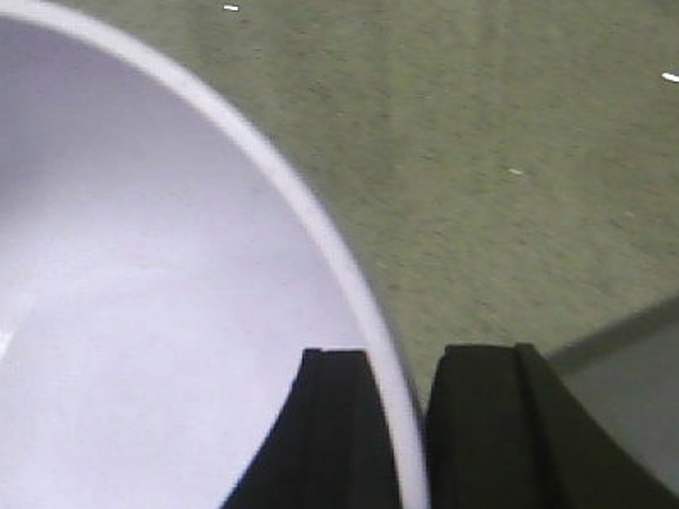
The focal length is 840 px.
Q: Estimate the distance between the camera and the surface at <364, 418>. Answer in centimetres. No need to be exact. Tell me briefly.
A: 9 cm or so.
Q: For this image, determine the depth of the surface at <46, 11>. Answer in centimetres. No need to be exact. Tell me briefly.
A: 11 cm or so.
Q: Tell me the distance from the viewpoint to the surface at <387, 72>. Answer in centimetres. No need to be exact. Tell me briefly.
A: Around 62 cm.
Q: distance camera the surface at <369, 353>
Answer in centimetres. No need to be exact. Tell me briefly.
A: Looks like 10 cm.
